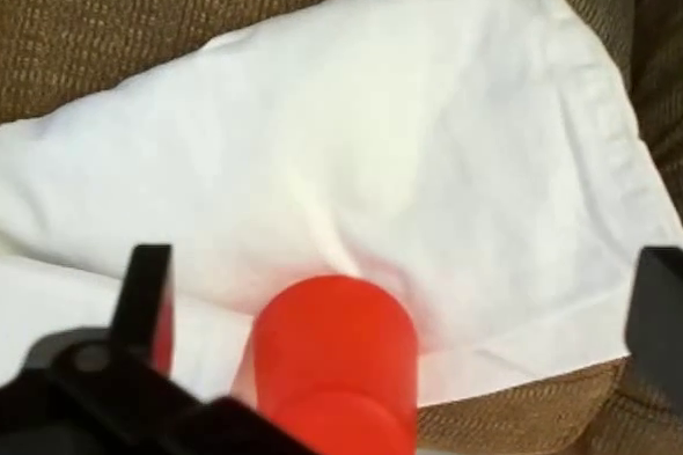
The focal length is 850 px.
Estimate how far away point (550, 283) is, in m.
0.360
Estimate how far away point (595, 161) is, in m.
0.346
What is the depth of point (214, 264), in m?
0.378
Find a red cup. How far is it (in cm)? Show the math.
Location: (336, 346)
Opposite edges: (248, 372), (416, 377)
Size in the image = sqrt((416 - 248)**2 + (377 - 372)**2) = 168 px
Real size ~ 7.1 cm
Depth = focal length * real size / size in the image = 850 * 7.1 / 168 = 35.9 cm
